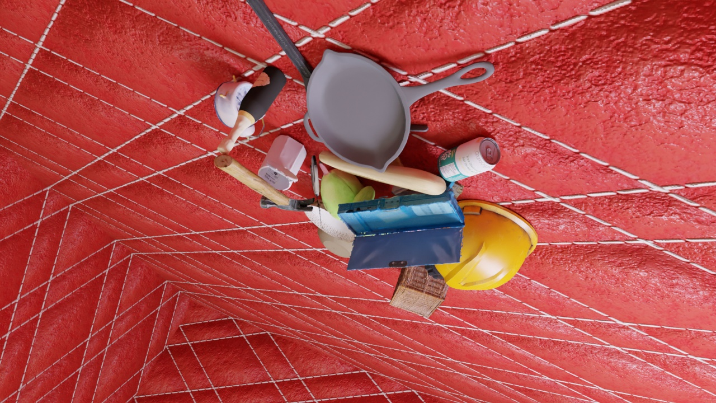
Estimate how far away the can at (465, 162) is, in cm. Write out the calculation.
Endpoints: (438, 168), (499, 148)
Actual span ≈ 10.5 cm
Apparent span = √((499 - 438)² + (168 - 148)²) = 64 px
Focal length ≈ 510 px
Distance from the camera = focal length · actual span / apparent span = 510 · 10.5 / 64 = 83.7 cm
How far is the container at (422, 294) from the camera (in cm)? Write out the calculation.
Endpoints: (433, 265), (416, 314)
Actual span ≈ 13.0 cm
Apparent span = √((433 - 416)² + (314 - 265)²) = 52 px
Distance from the camera = focal length · actual span / apparent span = 510 · 13.0 / 52 = 127.5 cm
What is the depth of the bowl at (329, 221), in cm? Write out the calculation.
Endpoints: (309, 211), (352, 241)
Actual span ≈ 12.6 cm
Apparent span = √((352 - 309)² + (241 - 211)²) = 52 px
Distance from the camera = focal length · actual span / apparent span = 510 · 12.6 / 52 = 123.6 cm
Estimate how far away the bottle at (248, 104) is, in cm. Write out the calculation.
Endpoints: (279, 69), (222, 153)
Actual span ≈ 17.6 cm
Apparent span = √((279 - 222)² + (153 - 69)²) = 102 px
Distance from the camera = focal length · actual span / apparent span = 510 · 17.6 / 102 = 88.0 cm
